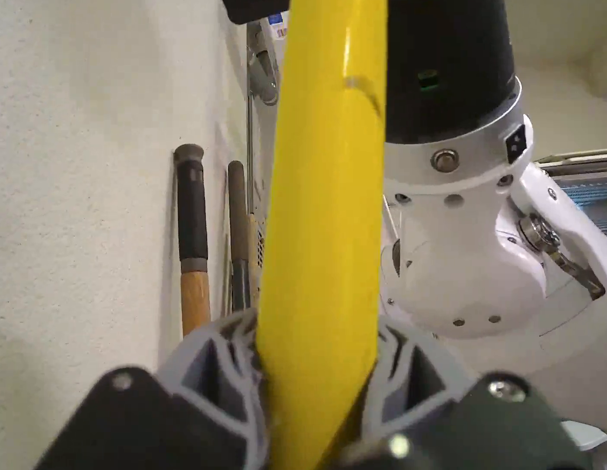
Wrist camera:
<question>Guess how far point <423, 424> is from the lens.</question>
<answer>Somewhere near 3.0 in.</answer>
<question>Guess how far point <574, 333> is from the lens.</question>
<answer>Somewhere near 8.1 in.</answer>
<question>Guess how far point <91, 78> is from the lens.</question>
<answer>Somewhere near 14.1 in.</answer>
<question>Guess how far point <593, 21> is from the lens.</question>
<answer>Somewhere near 108.8 in.</answer>
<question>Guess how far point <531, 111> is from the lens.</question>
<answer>Somewhere near 122.5 in.</answer>
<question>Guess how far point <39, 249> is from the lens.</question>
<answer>Somewhere near 11.1 in.</answer>
